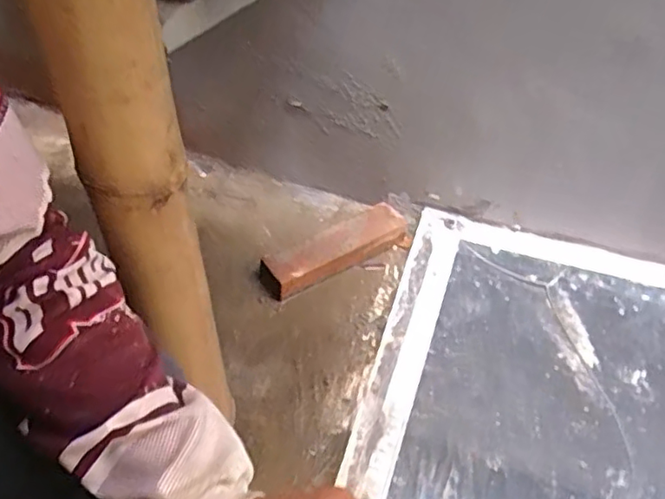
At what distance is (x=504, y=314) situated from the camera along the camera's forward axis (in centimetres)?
84.1

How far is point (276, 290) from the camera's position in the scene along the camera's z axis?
870mm

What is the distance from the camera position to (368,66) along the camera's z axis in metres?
0.863

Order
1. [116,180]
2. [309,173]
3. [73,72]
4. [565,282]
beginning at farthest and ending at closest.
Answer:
[309,173] > [565,282] > [116,180] > [73,72]

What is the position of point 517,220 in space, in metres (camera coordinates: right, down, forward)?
(0.287, -0.045, 0.947)

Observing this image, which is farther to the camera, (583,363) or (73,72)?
(583,363)

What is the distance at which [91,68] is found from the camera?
359mm

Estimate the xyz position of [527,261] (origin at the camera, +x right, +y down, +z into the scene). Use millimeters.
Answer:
(295, 18, 920)

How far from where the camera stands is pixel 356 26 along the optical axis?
2.760 ft

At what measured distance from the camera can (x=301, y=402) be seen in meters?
0.757

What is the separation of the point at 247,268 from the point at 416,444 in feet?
1.149

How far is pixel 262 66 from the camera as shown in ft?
3.048

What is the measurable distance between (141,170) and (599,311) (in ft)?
2.238

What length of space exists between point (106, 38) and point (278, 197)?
66.0cm

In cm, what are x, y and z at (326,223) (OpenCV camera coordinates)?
(-0.9, -4.0, 94.1)

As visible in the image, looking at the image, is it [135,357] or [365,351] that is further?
[365,351]

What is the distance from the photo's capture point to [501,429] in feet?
2.344

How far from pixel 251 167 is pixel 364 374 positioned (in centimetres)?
43.0

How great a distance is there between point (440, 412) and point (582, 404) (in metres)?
0.185

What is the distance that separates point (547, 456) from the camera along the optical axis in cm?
69.4

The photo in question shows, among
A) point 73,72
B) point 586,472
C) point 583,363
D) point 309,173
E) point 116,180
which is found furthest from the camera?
point 309,173

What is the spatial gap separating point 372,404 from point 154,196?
1.346 feet

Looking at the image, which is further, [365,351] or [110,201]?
[365,351]
